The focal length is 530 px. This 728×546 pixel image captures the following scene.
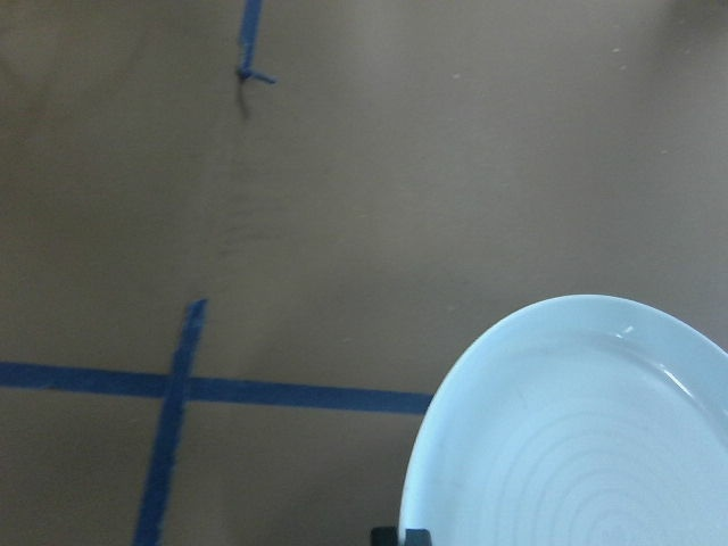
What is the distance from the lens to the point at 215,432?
21.8 cm

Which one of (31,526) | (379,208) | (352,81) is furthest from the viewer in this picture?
(352,81)

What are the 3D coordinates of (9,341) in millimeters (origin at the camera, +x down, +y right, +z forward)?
(27, -145, 215)

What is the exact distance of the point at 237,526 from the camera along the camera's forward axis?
0.205 metres

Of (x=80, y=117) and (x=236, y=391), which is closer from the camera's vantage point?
(x=236, y=391)

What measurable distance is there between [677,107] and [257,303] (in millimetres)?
342

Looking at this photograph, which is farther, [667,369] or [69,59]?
[69,59]

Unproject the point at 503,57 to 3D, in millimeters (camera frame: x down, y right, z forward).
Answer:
(-150, 95, 362)

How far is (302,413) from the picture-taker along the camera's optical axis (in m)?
0.231

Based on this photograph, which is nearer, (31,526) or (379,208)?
(31,526)

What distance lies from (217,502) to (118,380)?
0.210 ft

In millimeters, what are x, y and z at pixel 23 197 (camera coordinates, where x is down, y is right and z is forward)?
(-36, -156, 241)

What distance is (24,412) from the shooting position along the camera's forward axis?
20.6 centimetres

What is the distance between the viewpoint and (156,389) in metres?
0.220

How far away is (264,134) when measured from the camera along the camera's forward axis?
0.288 m

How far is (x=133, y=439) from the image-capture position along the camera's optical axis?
0.210m

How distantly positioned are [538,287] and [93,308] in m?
0.221

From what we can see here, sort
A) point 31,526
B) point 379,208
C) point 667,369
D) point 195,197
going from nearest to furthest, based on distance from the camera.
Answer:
point 31,526 < point 667,369 < point 195,197 < point 379,208

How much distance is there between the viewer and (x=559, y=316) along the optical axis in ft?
0.682

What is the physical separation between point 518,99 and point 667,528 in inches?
10.21

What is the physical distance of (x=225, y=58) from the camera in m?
0.303

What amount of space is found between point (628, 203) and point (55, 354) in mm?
326

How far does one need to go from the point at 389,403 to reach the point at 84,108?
0.693 ft
